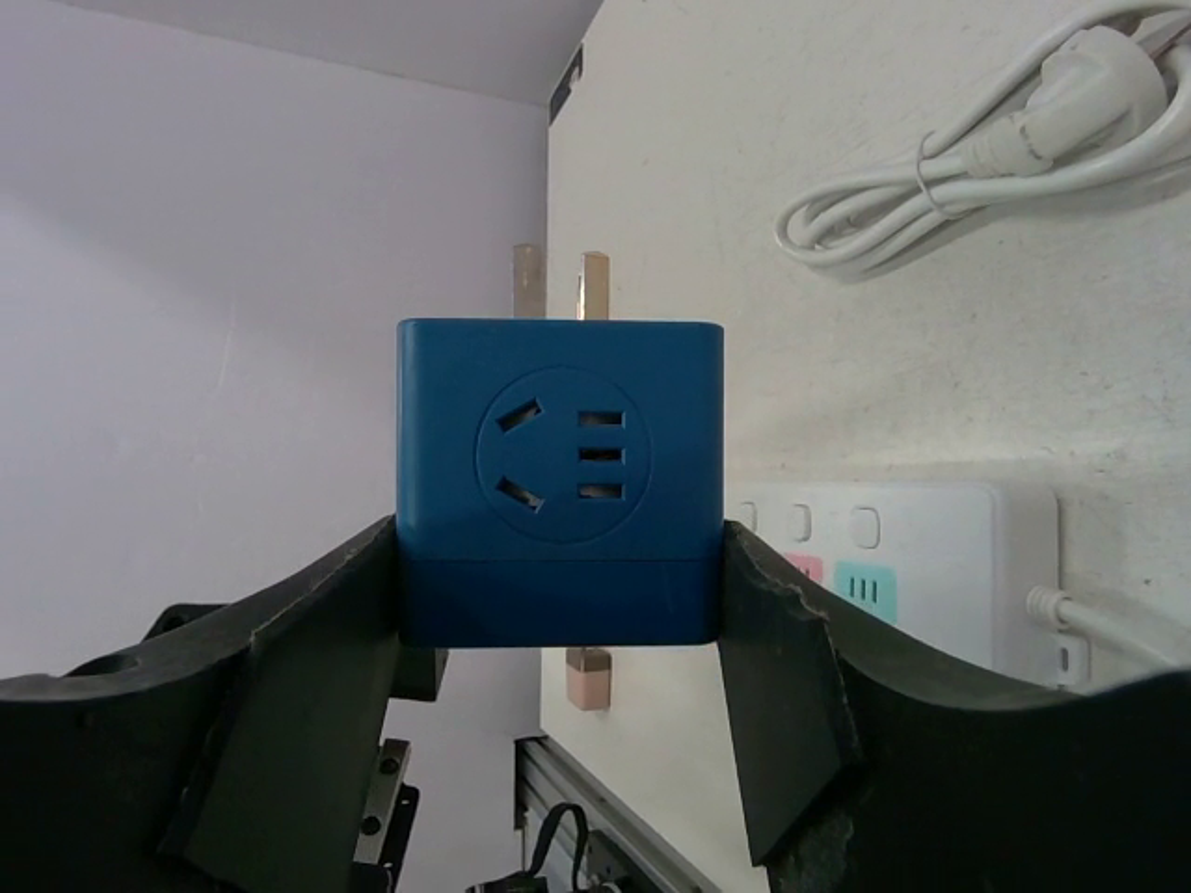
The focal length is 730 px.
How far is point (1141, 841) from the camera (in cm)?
3.9
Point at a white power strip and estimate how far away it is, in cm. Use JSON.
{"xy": [894, 559], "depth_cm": 26.8}
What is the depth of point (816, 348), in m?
0.364
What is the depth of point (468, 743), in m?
0.802
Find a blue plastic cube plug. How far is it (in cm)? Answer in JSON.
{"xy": [559, 484], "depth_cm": 12.9}
